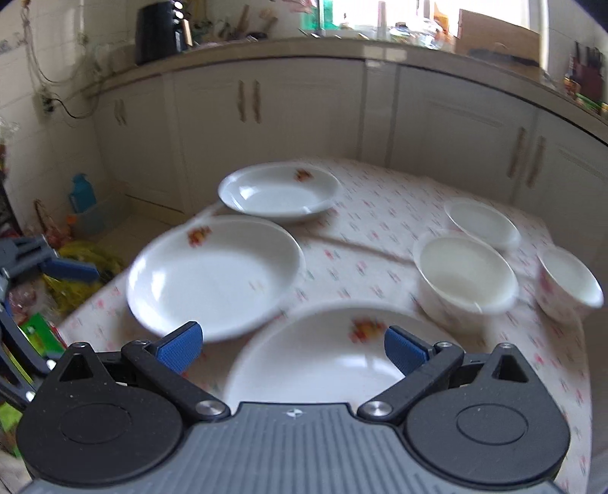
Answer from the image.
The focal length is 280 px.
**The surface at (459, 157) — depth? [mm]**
Around 619 mm.

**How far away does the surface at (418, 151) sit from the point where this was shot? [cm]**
Around 66.8 cm.

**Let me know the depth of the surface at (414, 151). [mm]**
Around 674 mm.

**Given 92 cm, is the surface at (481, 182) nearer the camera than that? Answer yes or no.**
Yes.

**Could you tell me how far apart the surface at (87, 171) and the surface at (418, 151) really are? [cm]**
Around 175.7 cm.

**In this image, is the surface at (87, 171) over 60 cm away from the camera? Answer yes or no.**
Yes.

